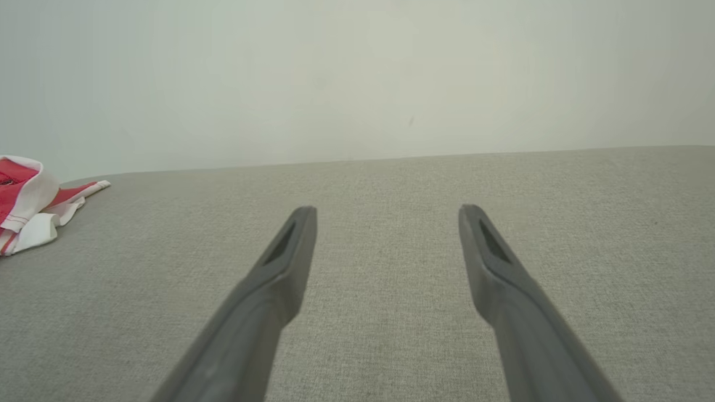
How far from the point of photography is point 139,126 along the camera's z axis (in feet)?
2.32

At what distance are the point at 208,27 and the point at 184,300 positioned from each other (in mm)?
476

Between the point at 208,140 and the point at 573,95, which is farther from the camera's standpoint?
the point at 208,140

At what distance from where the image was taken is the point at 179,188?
46.0 cm

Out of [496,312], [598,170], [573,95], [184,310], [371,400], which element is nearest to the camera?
[496,312]

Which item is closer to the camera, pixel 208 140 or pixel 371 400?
pixel 371 400

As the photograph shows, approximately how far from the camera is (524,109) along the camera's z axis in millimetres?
528

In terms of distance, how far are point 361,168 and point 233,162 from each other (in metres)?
0.36

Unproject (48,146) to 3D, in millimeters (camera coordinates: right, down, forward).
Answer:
(-639, -115, 785)

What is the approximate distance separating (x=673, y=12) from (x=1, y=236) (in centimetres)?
84.0

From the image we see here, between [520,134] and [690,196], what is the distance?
291 mm

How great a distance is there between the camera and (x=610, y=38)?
1.472ft

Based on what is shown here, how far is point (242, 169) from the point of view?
48.8cm

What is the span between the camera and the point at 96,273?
1.066ft

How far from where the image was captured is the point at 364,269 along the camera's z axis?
0.27 m

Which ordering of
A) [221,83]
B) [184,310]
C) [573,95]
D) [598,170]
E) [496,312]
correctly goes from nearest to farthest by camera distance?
[496,312], [184,310], [598,170], [573,95], [221,83]

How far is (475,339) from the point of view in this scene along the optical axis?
0.21 m

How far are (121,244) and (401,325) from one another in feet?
0.93

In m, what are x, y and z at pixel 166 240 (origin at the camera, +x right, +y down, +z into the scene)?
(-0.175, 0.036, 0.350)

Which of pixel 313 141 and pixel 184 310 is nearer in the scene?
pixel 184 310

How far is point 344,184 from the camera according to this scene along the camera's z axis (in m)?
0.40

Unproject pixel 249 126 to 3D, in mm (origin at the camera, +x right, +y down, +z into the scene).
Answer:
(-191, -134, 654)

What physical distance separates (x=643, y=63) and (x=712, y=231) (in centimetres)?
33.7
